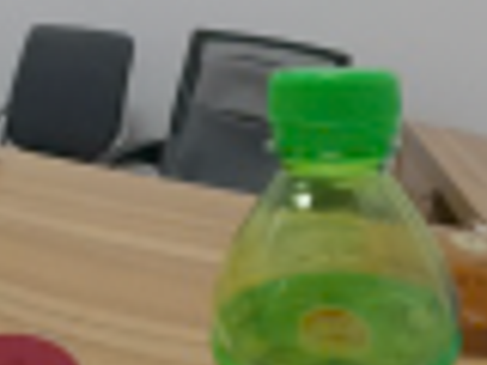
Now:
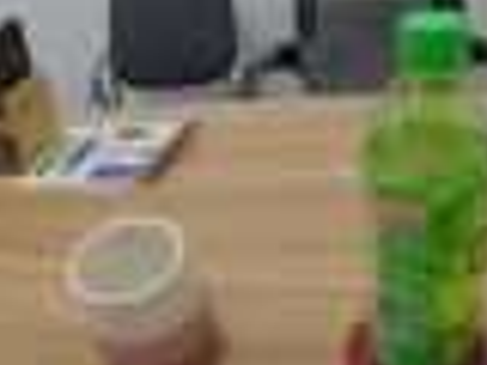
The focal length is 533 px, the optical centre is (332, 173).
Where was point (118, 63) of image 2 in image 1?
[11, 120]
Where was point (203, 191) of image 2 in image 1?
out of view
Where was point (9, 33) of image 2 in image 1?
out of view
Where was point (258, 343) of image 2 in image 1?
out of view
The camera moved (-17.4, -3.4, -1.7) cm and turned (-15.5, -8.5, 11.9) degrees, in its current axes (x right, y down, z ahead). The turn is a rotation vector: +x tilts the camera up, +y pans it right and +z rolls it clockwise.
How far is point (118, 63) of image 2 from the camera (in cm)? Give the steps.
Match in image 1: (11, 120)
Lens distortion: too large to triangulate
Depth ≈ 141.2 cm
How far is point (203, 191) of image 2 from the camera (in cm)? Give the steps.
Match in image 1: out of view, so can't triangulate
Depth ≈ 48.5 cm
